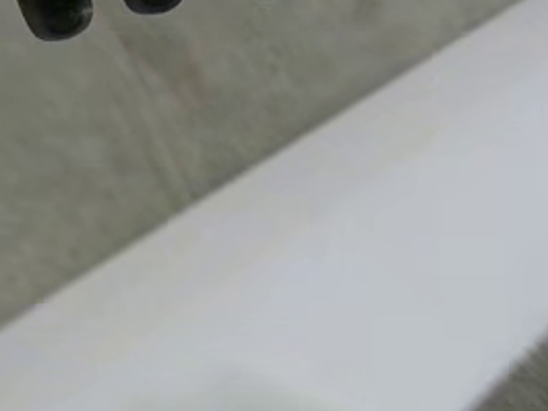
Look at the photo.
How far from the camera would you say the point at (x=437, y=226) is?
A) 74.2 centimetres
B) 36.1 centimetres
B) 36.1 centimetres

How far from the camera would you say the point at (x=424, y=306) is?
A) 29.8 centimetres
B) 15.5 centimetres
C) 8.1 centimetres
A) 29.8 centimetres

How far from the camera would you say the point at (x=247, y=352) is?
A) 20.2 centimetres
B) 32.8 centimetres
B) 32.8 centimetres

